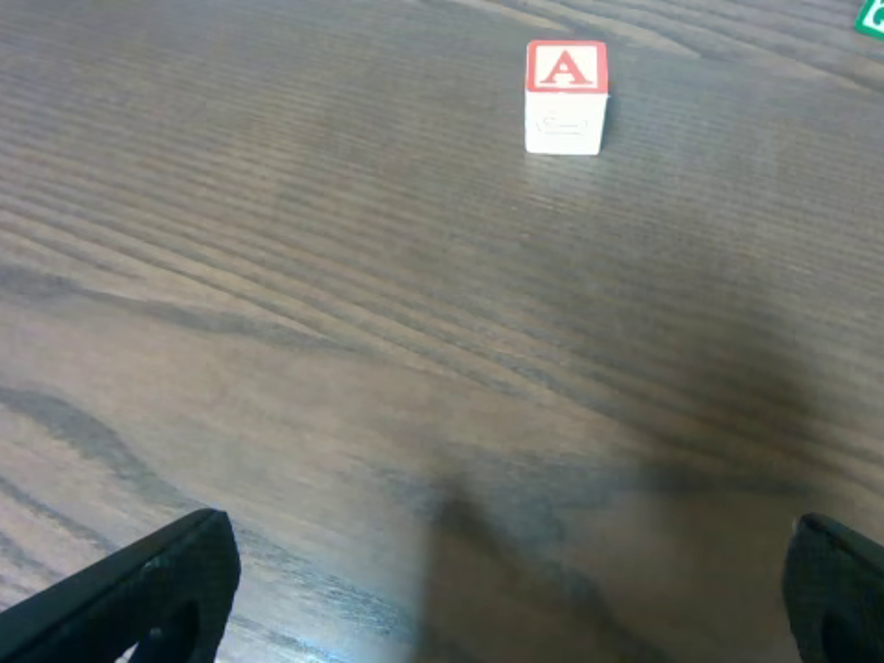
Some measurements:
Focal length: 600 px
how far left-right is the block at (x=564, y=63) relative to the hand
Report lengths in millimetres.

Estimate: 23 mm to the right.

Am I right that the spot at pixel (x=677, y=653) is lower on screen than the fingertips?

Yes.

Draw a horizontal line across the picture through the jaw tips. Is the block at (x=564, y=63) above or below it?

In the picture, the block at (x=564, y=63) is above the jaw tips.

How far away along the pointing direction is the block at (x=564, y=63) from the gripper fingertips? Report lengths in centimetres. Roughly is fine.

That'd be 17 cm.

